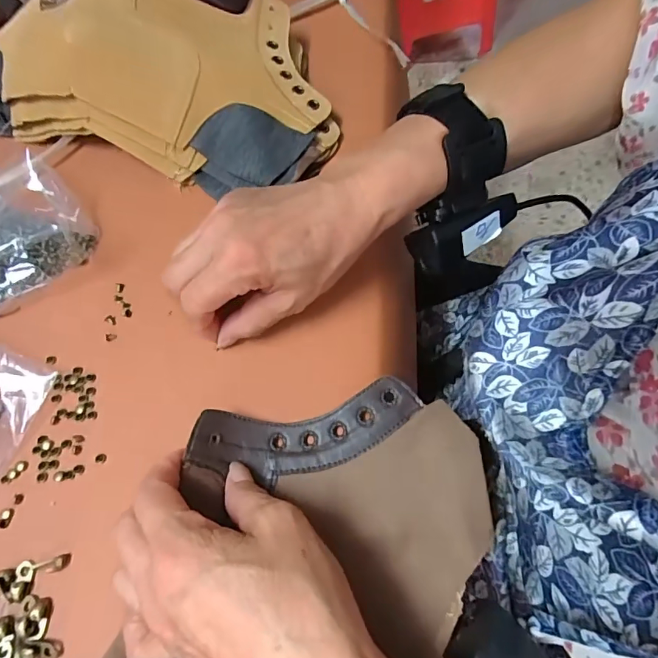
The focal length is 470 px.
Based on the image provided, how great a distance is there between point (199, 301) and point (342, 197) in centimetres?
9.3

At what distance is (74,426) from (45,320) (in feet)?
0.266

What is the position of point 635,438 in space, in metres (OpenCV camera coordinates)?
(0.125, 0.045, 0.194)

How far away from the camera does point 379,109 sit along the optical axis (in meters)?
0.532

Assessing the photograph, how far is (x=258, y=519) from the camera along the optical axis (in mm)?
189

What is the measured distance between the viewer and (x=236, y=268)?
0.233 meters

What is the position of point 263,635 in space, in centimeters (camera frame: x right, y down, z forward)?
(-2.3, 10.5, 15.8)

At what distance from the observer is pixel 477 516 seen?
231 millimetres

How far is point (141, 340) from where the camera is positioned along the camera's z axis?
29.4 cm

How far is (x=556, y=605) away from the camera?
0.201m

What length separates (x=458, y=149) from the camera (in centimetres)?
25.8

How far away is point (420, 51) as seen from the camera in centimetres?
143.8

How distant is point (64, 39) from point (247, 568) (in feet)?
1.148

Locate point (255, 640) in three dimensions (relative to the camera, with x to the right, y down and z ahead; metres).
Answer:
(-0.025, 0.107, 0.158)

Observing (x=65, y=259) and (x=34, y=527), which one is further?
(x=65, y=259)

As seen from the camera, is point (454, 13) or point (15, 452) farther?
point (454, 13)

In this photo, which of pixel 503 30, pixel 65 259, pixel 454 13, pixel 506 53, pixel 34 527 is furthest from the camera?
pixel 503 30

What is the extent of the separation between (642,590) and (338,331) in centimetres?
19.1

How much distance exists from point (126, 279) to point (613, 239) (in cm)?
27.8

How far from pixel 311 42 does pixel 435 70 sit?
1216 millimetres

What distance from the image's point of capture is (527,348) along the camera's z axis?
0.207m

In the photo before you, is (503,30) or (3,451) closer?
(3,451)

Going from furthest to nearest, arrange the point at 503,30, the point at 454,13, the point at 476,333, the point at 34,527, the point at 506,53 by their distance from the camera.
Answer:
the point at 503,30
the point at 454,13
the point at 506,53
the point at 34,527
the point at 476,333
